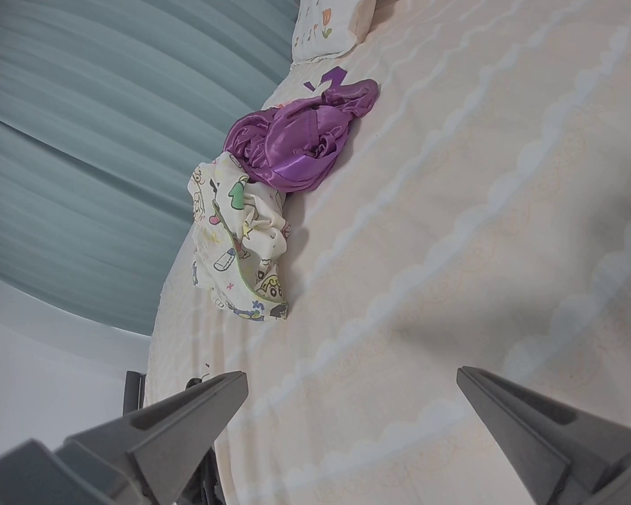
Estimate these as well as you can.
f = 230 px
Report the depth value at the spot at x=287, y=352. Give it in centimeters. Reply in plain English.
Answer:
Relative to the camera, the spot at x=287, y=352 sits at a depth of 21.0 cm.
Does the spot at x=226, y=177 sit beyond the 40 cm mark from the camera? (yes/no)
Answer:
no
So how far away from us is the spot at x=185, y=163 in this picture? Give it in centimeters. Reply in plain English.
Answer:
Looking through the camera, the spot at x=185, y=163 is about 137.6 cm away.
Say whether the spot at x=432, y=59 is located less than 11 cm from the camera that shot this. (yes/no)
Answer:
no
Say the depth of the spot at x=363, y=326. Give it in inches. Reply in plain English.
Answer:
In this image, the depth of the spot at x=363, y=326 is roughly 6.1 in.
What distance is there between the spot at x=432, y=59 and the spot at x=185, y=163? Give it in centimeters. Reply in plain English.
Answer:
The straight-line distance between the spot at x=432, y=59 and the spot at x=185, y=163 is 157.6 cm.
